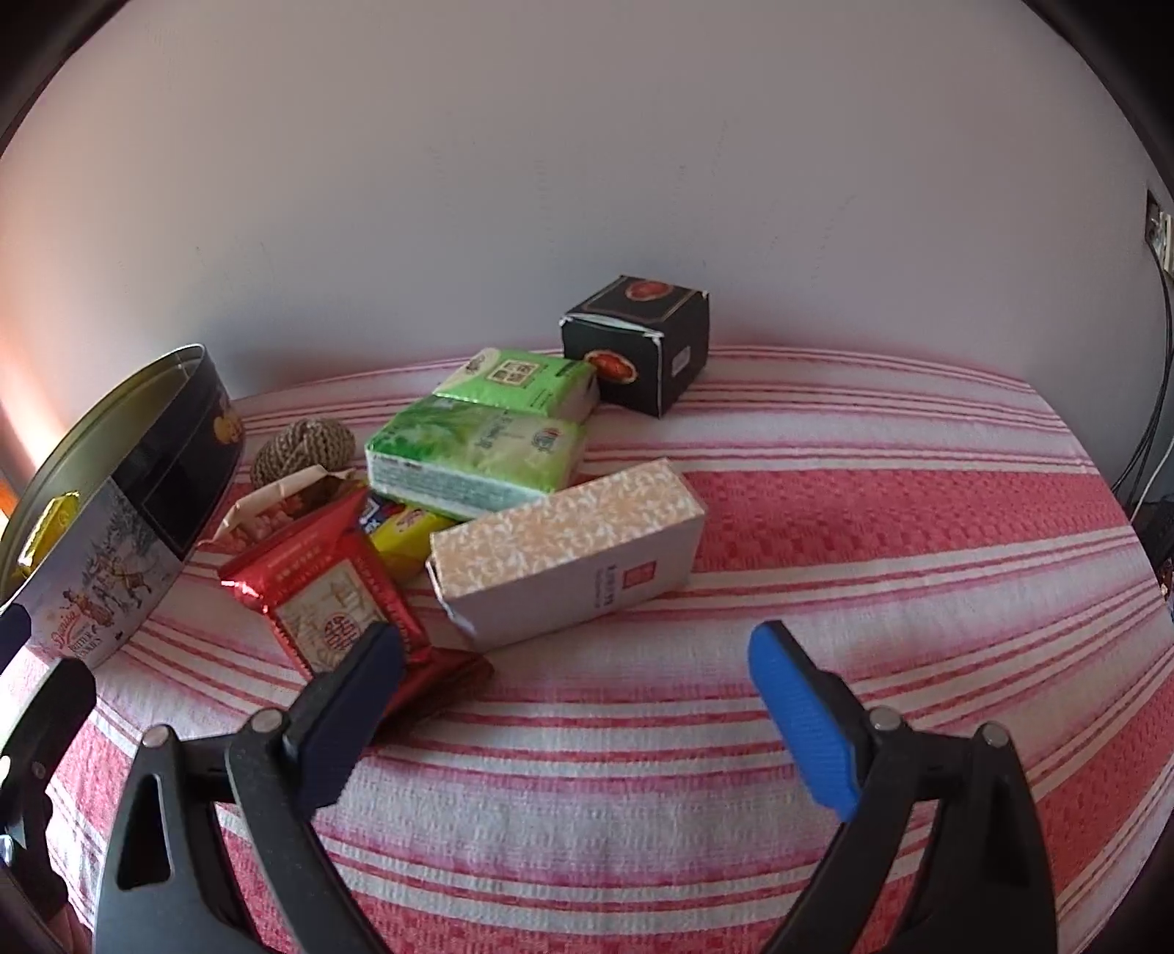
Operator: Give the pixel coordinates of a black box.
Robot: x=639, y=342
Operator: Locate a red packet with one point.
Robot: x=331, y=595
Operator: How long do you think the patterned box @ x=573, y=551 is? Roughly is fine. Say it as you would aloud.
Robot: Eight centimetres.
